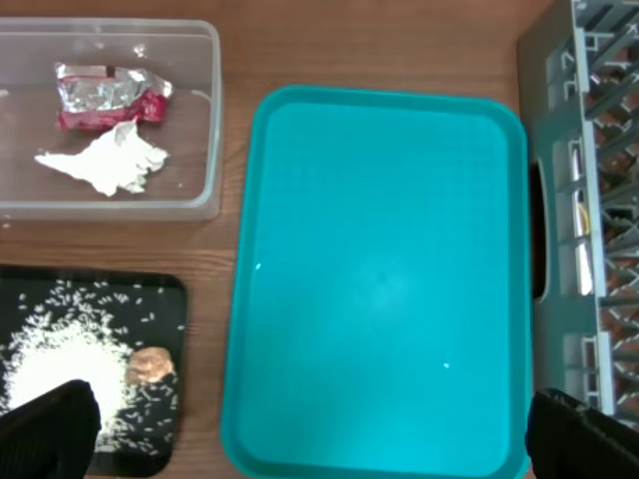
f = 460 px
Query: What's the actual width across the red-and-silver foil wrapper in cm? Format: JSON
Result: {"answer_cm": 6.3}
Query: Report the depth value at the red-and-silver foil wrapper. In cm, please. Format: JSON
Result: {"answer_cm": 46.6}
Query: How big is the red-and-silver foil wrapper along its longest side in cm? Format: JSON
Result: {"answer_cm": 10.6}
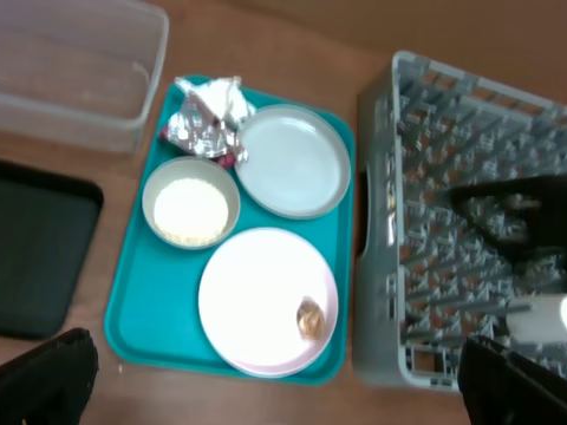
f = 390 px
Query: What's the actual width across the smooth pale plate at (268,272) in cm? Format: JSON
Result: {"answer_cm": 18.4}
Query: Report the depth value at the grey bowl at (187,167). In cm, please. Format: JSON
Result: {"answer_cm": 50.8}
